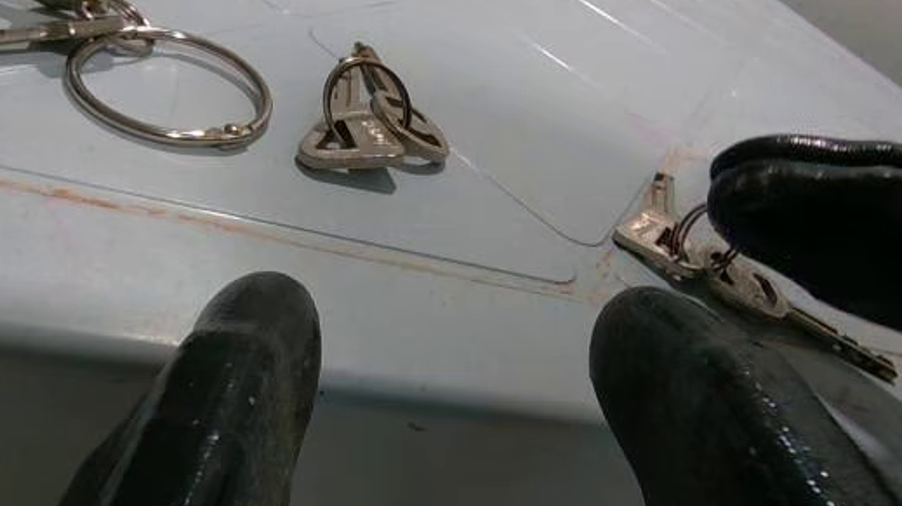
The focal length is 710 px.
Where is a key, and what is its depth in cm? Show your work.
Pixel: (736, 282)
Opposite edges: (693, 257), (896, 371)
Span in pixels = √((896 - 693)² + (371 - 257)²) = 233 px
True span ≈ 5.5 cm
Depth = focal length × true span / span in pixels = 710 × 5.5 / 233 = 16.8 cm
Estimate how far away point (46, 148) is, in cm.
12.1
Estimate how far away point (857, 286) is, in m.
0.157
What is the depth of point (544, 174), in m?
0.187
